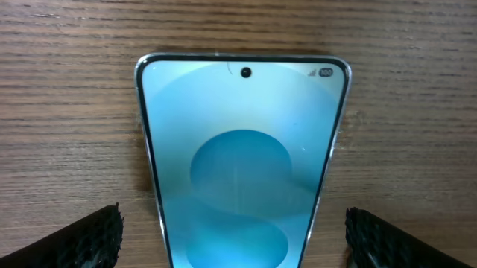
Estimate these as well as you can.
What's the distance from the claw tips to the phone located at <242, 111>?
Around 0.044 m.
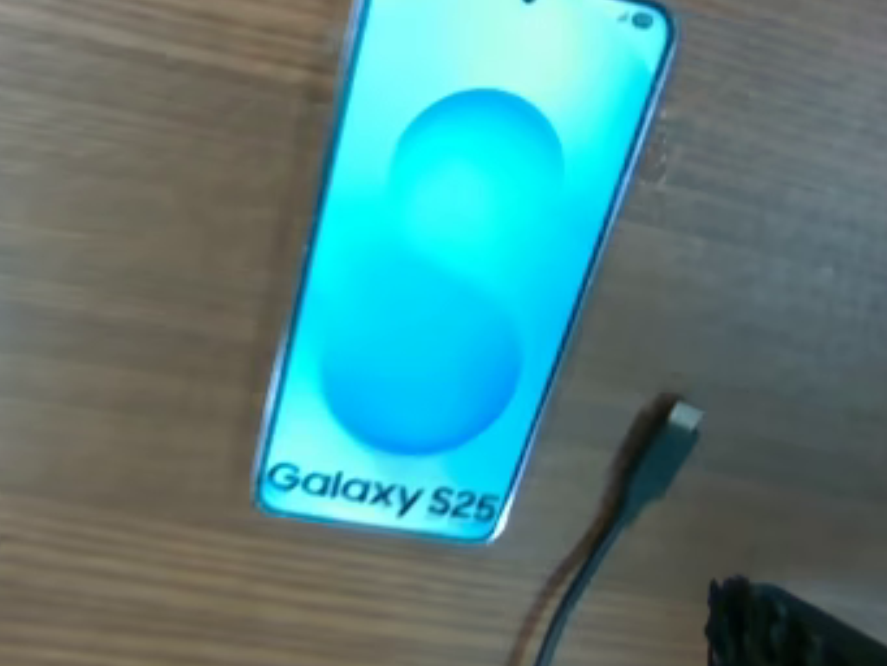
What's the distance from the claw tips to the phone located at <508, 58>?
Around 0.131 m.
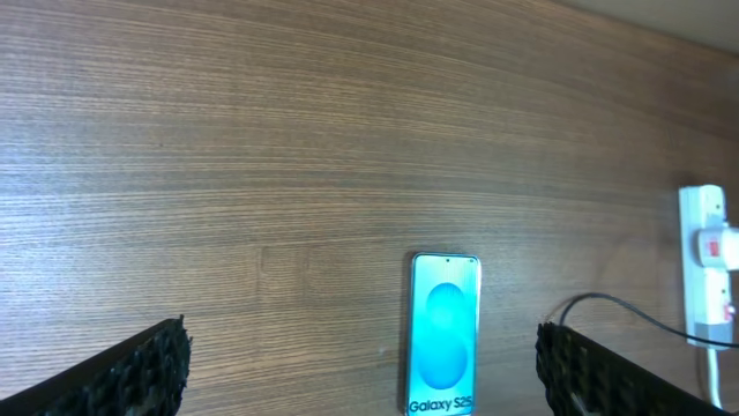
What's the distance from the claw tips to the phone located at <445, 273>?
Around 0.259 m.
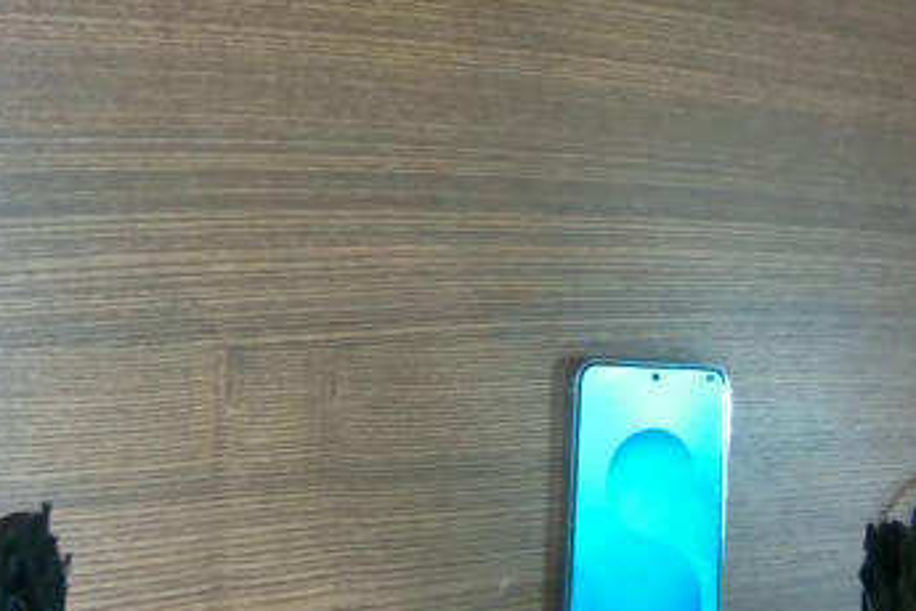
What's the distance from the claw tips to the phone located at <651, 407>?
Around 0.259 m.
